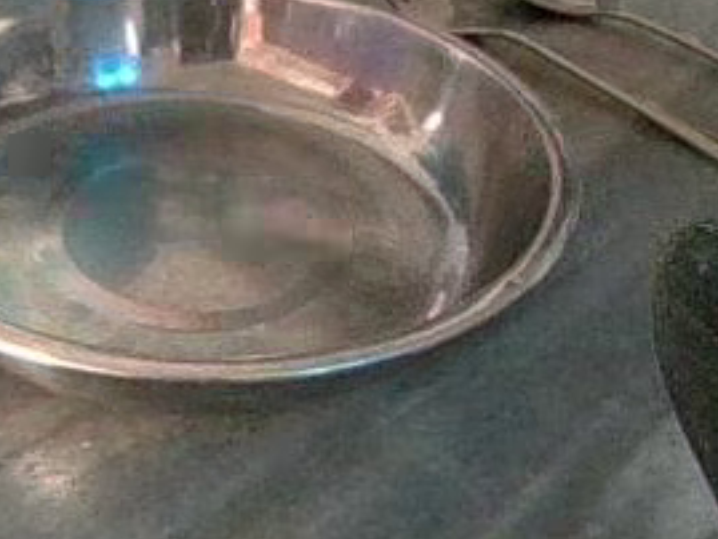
From the lens, the fork at pixel 569,70 is about 32.7 cm away.
The estimated distance from the point at 431,329 to the fork at pixel 569,70 is 17.0 cm.
Looking at the steel plate at pixel 209,180 and the point at 431,329, the one further back is the steel plate at pixel 209,180.
The point at 447,353 sits 22.0 cm from the camera.
